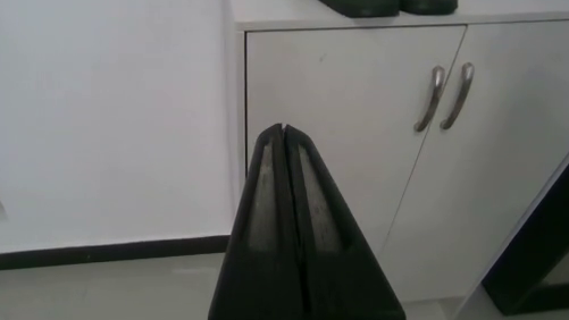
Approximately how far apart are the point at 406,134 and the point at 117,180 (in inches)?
17.80

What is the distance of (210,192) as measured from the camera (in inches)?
25.46

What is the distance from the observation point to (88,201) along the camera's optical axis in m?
0.607

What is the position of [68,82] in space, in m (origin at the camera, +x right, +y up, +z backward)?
(-0.290, 0.104, -0.474)

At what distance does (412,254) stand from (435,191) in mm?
126

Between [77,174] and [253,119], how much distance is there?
39.9 cm

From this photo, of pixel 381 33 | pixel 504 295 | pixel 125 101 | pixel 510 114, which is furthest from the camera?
pixel 504 295

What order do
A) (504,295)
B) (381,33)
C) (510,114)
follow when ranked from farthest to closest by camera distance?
(504,295), (510,114), (381,33)

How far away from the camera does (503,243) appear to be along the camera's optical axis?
538 millimetres

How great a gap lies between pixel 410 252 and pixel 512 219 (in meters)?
0.132

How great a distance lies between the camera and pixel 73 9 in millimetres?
422

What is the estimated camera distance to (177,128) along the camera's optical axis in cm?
55.0

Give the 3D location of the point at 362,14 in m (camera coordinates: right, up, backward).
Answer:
(0.055, 0.105, -0.272)

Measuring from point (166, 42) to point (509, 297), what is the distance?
0.716 metres

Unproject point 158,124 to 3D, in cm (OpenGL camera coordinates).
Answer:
(-18.8, 5.3, -53.8)

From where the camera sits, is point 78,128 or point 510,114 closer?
point 510,114

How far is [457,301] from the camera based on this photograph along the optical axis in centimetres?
65.7

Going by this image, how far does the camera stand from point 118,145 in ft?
1.802

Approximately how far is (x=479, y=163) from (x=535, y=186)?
100 millimetres

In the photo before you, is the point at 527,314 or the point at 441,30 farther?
the point at 527,314

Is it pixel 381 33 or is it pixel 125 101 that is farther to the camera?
pixel 125 101

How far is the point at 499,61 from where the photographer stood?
1.096ft

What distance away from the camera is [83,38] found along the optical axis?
1.456 ft
